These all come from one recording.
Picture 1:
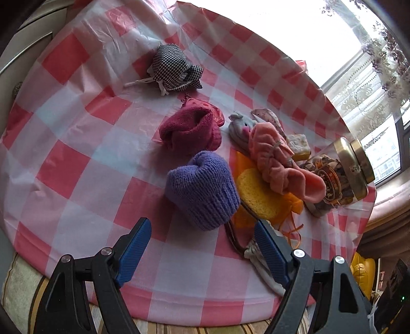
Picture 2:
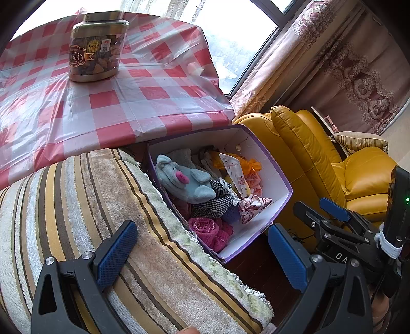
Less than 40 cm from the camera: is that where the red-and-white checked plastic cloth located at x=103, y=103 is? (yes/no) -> Yes.
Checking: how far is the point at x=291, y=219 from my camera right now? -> 66.4 cm.
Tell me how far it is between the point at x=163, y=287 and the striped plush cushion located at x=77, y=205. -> 8.8 cm.
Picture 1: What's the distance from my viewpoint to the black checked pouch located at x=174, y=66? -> 19.9 cm.
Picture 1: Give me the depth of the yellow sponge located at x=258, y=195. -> 20.2 cm.
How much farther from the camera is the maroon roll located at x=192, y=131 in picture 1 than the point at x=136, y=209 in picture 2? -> 2.9 cm.
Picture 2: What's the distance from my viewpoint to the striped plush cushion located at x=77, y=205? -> 9.4 cm.
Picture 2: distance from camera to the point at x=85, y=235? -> 8.1 cm.
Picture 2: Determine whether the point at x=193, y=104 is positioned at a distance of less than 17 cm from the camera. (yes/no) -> No.
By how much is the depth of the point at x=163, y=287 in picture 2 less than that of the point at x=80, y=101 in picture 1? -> 6.2 cm.
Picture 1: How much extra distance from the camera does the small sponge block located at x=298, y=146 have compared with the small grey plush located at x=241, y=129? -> 6.5 cm.
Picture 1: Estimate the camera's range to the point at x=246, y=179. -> 20.7 cm.
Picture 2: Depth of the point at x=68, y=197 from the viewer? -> 9.5 cm.
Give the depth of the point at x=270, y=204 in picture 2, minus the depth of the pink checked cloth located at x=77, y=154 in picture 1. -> 28.8 cm.
